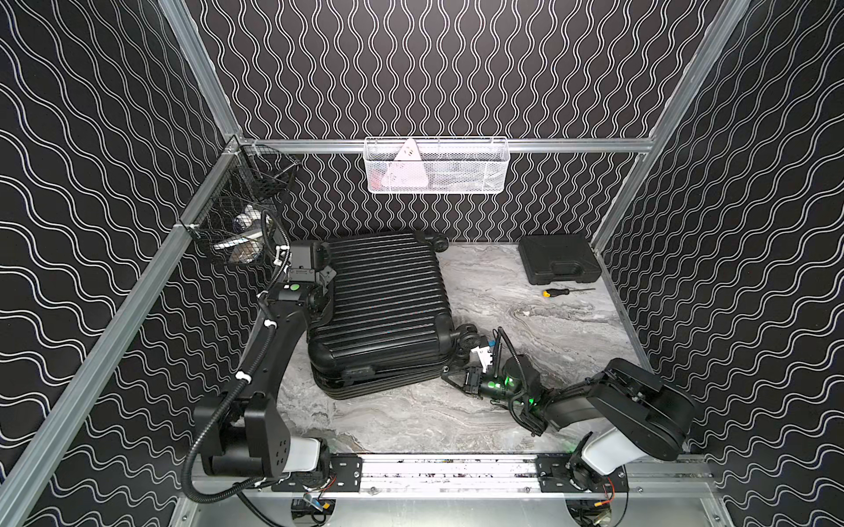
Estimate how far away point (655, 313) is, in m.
0.948
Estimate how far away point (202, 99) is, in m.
0.824
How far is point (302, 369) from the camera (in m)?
0.922
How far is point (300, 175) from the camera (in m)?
1.055
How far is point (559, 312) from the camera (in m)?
1.042
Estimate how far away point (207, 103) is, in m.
0.839
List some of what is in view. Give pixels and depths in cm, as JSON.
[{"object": "yellow black screwdriver", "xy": [549, 293], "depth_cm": 106.2}, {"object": "pink triangle card", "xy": [408, 170], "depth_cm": 87.5}, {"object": "black plastic tool case", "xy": [566, 257], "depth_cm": 109.8}, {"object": "aluminium base rail", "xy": [499, 475], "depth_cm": 77.1}, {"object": "black wire mesh basket", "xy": [233, 220], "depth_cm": 85.0}]
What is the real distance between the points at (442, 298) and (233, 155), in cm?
69.1
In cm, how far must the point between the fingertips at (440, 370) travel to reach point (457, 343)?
9.2
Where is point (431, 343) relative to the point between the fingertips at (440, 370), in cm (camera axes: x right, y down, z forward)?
-2.3, -7.9, -5.4
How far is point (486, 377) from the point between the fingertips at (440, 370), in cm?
11.7
